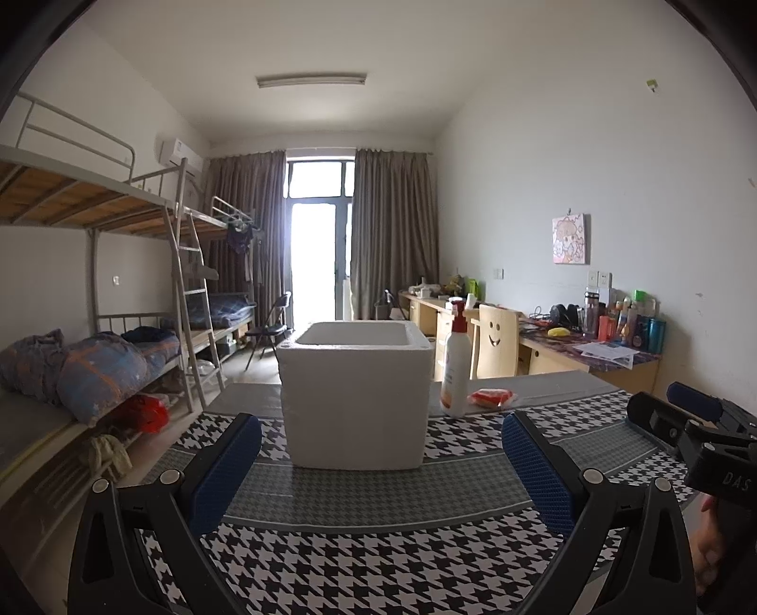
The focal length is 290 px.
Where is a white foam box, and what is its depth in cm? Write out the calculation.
Position in the image: (356, 381)
Endpoints: (281, 395), (428, 395)
Apparent span = 428 - 281 = 147 px
Real span ≈ 16.6 cm
Distance = focal length * real span / apparent span = 290 * 16.6 / 147 = 32.7 cm
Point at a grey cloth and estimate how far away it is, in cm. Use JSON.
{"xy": [395, 221], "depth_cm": 379.3}
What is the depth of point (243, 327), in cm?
330.9
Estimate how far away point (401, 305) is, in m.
3.696
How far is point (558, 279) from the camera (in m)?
1.588
